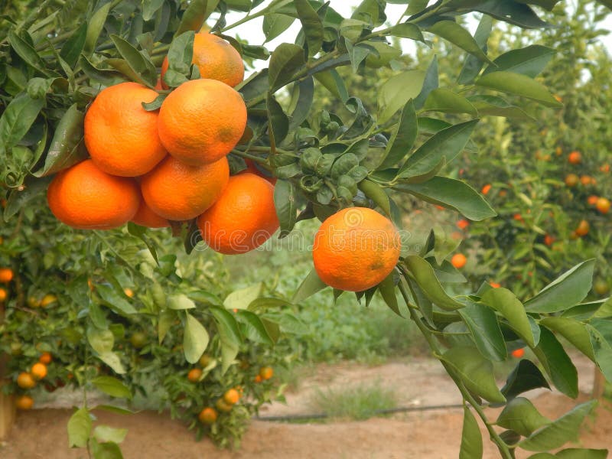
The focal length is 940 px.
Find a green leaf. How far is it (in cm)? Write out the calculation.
Pixel: (450, 196)
Opposite edges: (395, 185), (496, 213)
Span in pixels = sqrt((496 - 395)^2 + (213 - 185)^2) = 105 px
True span ≈ 7.4 cm
Depth = focal length * true span / span in pixels = 940 * 7.4 / 105 = 66.2 cm
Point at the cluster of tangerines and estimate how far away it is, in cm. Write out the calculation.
Pixel: (169, 159)
Opposite edges: (47, 191), (242, 134)
Span in pixels = sqrt((242 - 47)^2 + (191 - 134)^2) = 203 px
True span ≈ 14.4 cm
Depth = focal length * true span / span in pixels = 940 * 14.4 / 203 = 66.7 cm
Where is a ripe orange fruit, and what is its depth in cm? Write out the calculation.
Pixel: (123, 131)
Opposite edges: (118, 84), (128, 176)
Span in pixels = sqrt((128 - 118)^2 + (176 - 84)^2) = 93 px
True span ≈ 6.4 cm
Depth = focal length * true span / span in pixels = 940 * 6.4 / 93 = 64.7 cm
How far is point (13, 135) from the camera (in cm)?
66.5
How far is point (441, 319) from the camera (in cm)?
71.8
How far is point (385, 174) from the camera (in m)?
0.68
